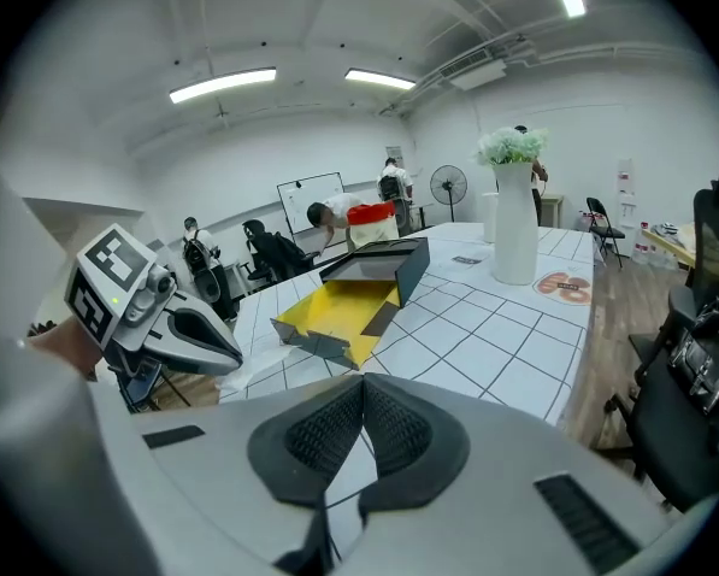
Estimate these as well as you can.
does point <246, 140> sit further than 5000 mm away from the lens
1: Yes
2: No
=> 2
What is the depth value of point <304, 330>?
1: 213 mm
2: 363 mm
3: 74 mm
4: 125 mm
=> 2
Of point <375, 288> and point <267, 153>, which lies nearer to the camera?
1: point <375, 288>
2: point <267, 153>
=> 1
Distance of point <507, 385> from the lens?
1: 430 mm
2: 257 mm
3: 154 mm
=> 3
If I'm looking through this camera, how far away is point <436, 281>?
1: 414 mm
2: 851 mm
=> 1
